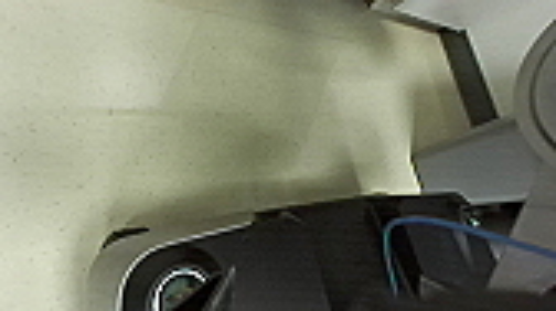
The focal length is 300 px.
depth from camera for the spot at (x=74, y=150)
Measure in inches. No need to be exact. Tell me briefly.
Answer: The spot at (x=74, y=150) appears at a camera distance of 21 in.
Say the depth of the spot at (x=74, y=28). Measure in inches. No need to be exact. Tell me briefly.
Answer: From the viewpoint of this photo, the spot at (x=74, y=28) is 24 in away.
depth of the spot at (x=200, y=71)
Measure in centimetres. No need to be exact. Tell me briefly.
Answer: The spot at (x=200, y=71) has a depth from the camera of 71 cm.
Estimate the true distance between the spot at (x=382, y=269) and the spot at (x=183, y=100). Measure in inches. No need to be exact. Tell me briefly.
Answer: The spot at (x=382, y=269) and the spot at (x=183, y=100) are 20 in apart.
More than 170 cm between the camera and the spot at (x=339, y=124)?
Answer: no
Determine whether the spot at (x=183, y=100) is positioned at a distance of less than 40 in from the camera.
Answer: yes
